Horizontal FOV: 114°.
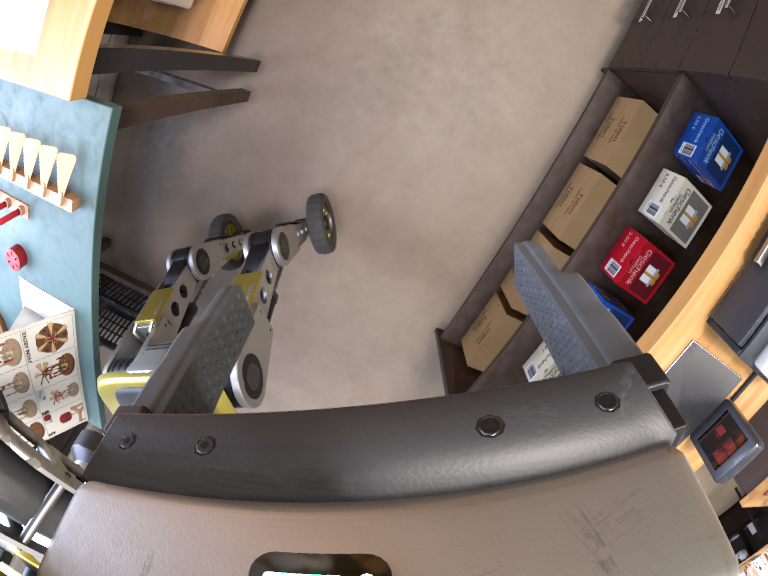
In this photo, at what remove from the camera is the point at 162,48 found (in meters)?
0.566

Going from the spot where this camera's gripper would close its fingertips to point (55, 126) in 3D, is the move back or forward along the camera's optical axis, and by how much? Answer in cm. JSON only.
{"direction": "forward", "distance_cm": 30.5}

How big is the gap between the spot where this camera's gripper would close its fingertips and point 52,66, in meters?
0.574

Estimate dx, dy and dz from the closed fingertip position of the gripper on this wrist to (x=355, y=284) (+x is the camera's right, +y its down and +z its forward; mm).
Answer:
(-110, -13, 1372)

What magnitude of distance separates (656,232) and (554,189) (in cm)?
43.3

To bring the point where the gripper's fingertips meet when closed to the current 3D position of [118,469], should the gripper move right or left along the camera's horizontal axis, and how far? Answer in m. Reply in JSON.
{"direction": "left", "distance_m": 0.049}

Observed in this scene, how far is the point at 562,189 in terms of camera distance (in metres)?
1.234

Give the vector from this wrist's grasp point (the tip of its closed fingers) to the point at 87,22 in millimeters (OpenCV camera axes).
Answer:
(-378, -340, 153)

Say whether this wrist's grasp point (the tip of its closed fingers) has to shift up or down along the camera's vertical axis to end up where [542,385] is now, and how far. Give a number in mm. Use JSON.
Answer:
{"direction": "down", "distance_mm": 18}

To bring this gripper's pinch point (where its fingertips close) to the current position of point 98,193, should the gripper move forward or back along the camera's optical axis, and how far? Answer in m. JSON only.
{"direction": "forward", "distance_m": 0.374}

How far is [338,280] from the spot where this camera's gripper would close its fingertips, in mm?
1376

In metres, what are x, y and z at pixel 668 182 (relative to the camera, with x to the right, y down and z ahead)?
(0.718, -0.266, 0.763)

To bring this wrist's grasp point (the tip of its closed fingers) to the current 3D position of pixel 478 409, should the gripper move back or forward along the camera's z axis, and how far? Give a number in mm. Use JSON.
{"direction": "back", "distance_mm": 92}

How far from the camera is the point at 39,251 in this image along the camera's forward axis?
1.890ft

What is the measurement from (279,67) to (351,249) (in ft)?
2.357

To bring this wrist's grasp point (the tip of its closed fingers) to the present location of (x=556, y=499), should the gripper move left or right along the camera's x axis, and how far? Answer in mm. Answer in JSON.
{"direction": "right", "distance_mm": 26}

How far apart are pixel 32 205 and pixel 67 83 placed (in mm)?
344

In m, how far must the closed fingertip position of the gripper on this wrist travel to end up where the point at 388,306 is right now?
1.424

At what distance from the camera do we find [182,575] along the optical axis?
3.8 centimetres

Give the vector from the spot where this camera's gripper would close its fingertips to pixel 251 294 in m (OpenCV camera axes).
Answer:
(-0.259, 0.014, 0.580)
